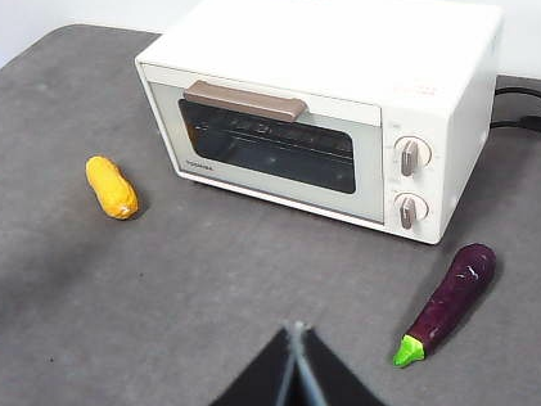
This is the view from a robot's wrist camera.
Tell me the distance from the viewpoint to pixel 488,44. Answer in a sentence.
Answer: Looking through the camera, pixel 488,44 is about 598 mm away.
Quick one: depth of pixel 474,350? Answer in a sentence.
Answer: Relative to the camera, pixel 474,350 sits at a depth of 564 mm.
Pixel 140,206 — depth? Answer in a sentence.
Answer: From the lens, pixel 140,206 is about 784 mm away.
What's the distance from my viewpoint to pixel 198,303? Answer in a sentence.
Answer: The camera is separated from pixel 198,303 by 654 mm.
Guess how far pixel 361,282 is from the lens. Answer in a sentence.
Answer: Pixel 361,282 lies at roughly 644 mm from the camera.
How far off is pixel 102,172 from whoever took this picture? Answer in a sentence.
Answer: Pixel 102,172 has a depth from the camera of 788 mm.
